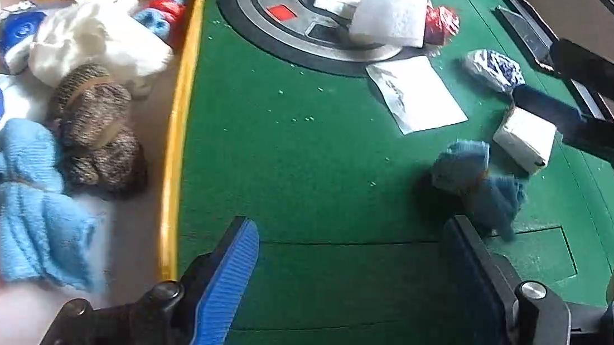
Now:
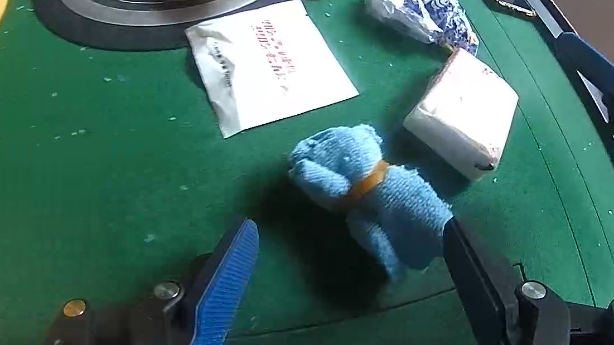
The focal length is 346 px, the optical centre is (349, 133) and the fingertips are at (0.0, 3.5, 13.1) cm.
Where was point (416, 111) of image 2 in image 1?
[501, 130]
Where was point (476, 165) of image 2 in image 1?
[535, 163]
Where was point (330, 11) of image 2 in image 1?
[442, 66]
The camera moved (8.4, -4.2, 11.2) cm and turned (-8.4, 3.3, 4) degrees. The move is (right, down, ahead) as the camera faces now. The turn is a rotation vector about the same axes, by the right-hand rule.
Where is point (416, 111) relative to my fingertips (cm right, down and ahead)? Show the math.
In image 1: (501, 130)
Lens distortion: too large to triangulate
Estimated depth ~ 18.3 cm
Right of the camera = (x - centre x) * depth / focal length = (416 - 349) * 18.3 / 346 = 3.5 cm
Down from the camera = (y - centre y) * depth / focal length = (111 - 133) * 18.3 / 346 = -1.2 cm
Offset = (right, down, depth) - fingertips = (3.5, -1.2, 18.3) - (0.0, 3.5, 13.1) = (3.5, -4.7, 5.2) cm
Is that point where the fingertips would close? no
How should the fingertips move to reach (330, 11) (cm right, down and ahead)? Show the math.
In image 1: (442, 66)
Lens distortion: too large to triangulate
Estimated depth ~ 23.1 cm
Right of the camera ~ -1.3 cm
Down from the camera ~ -8.5 cm
Offset = (right, down, depth) - fingertips = (-1.3, -8.5, 23.1) - (0.0, 3.5, 13.1) = (-1.3, -12.0, 10.0) cm
Is that point where the fingertips would close? no
